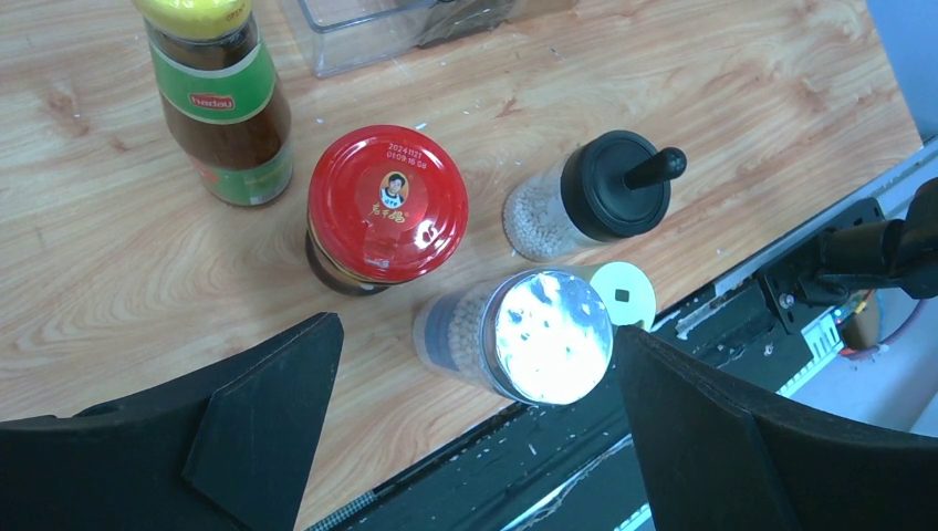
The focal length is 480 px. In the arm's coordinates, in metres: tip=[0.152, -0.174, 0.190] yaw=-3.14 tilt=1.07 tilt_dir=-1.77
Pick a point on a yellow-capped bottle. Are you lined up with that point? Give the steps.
Yellow-capped bottle: pixel (226, 110)
Where the gripper would land if it went straight down: (383, 337)
Error right in the image ≈ -0.084 m
Error up in the image ≈ 0.079 m
Image right, in the arm's axes = (cos(yaw), sin(yaw)) = (cos(-3.14), sin(-3.14)) = (-1.000, -0.002)
Image up, in the arm's axes = (-sin(yaw), cos(yaw)) = (0.002, -1.000)
Move = error right × image right + error up × image up = -0.084 × (-1.000, -0.002) + 0.079 × (0.002, -1.000) = (0.084, -0.079) m
Target = tip + move = (0.152, -0.174) + (0.084, -0.079) = (0.236, -0.253) m
Length of the move = √(0.084² + (-0.079)²) = 0.115 m
Lined up (within 0.02 m)? 0.115 ≥ 0.02, so no
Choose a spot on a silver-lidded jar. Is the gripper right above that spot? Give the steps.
Silver-lidded jar: pixel (512, 334)
Where the gripper would land if it went straight down: (383, 337)
Error right in the image ≈ 0.029 m
Error up in the image ≈ 0.000 m
Image right, in the arm's axes = (cos(yaw), sin(yaw)) = (cos(-3.14), sin(-3.14)) = (-1.000, -0.002)
Image up, in the arm's axes = (-sin(yaw), cos(yaw)) = (0.002, -1.000)
Move = error right × image right + error up × image up = 0.029 × (-1.000, -0.002) + 0.000 × (0.002, -1.000) = (-0.029, 0.000) m
Target = tip + move = (0.152, -0.174) + (-0.029, 0.000) = (0.123, -0.174) m
Length of the move = √((-0.029)² + 0.000²) = 0.029 m
Lined up (within 0.02 m)? 0.029 ≥ 0.02, so no
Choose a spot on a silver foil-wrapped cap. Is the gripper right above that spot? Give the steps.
Silver foil-wrapped cap: pixel (552, 354)
Where the gripper would land if it went straight down: (383, 337)
Error right in the image ≈ 0.046 m
Error up in the image ≈ -0.008 m
Image right, in the arm's axes = (cos(yaw), sin(yaw)) = (cos(-3.14), sin(-3.14)) = (-1.000, -0.002)
Image up, in the arm's axes = (-sin(yaw), cos(yaw)) = (0.002, -1.000)
Move = error right × image right + error up × image up = 0.046 × (-1.000, -0.002) + (-0.008) × (0.002, -1.000) = (-0.046, 0.008) m
Target = tip + move = (0.152, -0.174) + (-0.046, 0.008) = (0.106, -0.166) m
Length of the move = √((-0.046)² + 0.008²) = 0.047 m
Lined up (within 0.02 m)? 0.047 ≥ 0.02, so no
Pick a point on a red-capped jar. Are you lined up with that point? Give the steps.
Red-capped jar: pixel (388, 199)
Where the gripper would land if it went straight down: (383, 337)
Error right in the image ≈ -0.022 m
Error up in the image ≈ 0.053 m
Image right, in the arm's axes = (cos(yaw), sin(yaw)) = (cos(-3.14), sin(-3.14)) = (-1.000, -0.002)
Image up, in the arm's axes = (-sin(yaw), cos(yaw)) = (0.002, -1.000)
Move = error right × image right + error up × image up = -0.022 × (-1.000, -0.002) + 0.053 × (0.002, -1.000) = (0.022, -0.053) m
Target = tip + move = (0.152, -0.174) + (0.022, -0.053) = (0.174, -0.227) m
Length of the move = √(0.022² + (-0.053)²) = 0.057 m
Lined up (within 0.02 m)? 0.057 ≥ 0.02, so no
